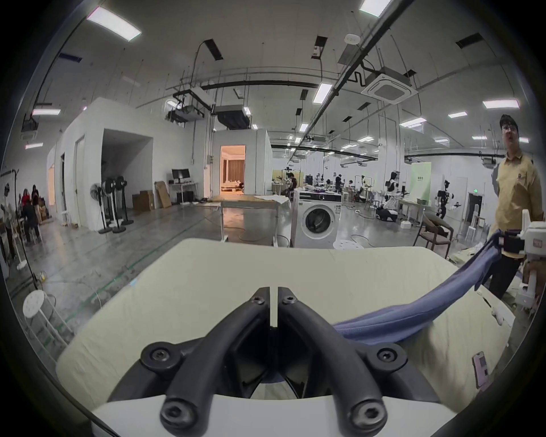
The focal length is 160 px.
- At what distance from the camera does the spot at pixel column 231, row 160 appear?
- 6.61 meters
- How far into the scene is the spot at pixel column 306, row 161, counting from the camera?
- 7.52 meters
- I'd like to know the distance between the spot at pixel column 209, row 124 and the spot at pixel column 231, row 160.
- 1.86 meters
- I'm trying to figure out how much farther back the spot at pixel column 209, row 124 is than the spot at pixel column 358, row 239. Any idea?
- 2.78 meters
- dist the spot at pixel column 306, row 161 to the spot at pixel column 355, row 209?
- 3.45 meters
- Based on this photo, what's the distance between the spot at pixel column 358, row 239 and the spot at pixel column 210, row 156?
- 6.19 meters
- So how much further back is the spot at pixel column 317, row 173 than the spot at pixel column 355, row 209, then?
- 1.90 meters
- camera to the spot at pixel column 210, row 156 distance pls
- 6.11 meters
